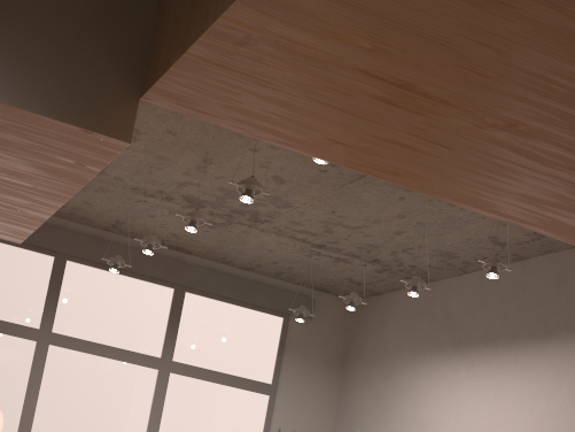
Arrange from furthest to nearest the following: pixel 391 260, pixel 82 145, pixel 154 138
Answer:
1. pixel 391 260
2. pixel 154 138
3. pixel 82 145

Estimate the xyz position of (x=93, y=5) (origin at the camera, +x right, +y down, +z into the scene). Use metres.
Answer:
(-0.70, -0.75, 3.79)

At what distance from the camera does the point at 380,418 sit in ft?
26.5

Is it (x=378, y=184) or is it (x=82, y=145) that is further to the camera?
(x=378, y=184)

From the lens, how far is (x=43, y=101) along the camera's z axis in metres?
3.64

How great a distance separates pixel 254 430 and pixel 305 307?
1.26 meters

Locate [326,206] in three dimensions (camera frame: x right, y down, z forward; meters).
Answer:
(0.25, -0.06, 6.62)

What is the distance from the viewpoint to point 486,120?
346 centimetres

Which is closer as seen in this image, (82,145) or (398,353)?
(82,145)

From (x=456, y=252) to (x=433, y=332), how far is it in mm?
918

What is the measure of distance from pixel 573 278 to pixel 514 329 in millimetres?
588

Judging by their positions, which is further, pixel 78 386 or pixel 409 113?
pixel 78 386

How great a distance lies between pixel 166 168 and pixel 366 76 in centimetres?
330

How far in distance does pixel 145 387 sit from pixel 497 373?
9.44ft

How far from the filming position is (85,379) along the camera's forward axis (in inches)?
311

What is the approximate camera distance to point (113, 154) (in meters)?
3.89

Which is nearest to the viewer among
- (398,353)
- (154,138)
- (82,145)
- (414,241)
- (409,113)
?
(409,113)

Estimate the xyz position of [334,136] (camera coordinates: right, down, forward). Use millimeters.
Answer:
(171, -286, 3819)

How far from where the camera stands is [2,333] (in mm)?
7698

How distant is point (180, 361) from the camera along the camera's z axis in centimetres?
827

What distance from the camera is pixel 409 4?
2844mm

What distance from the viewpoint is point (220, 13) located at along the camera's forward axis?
10.1ft

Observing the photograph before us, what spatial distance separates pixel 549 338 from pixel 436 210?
112cm
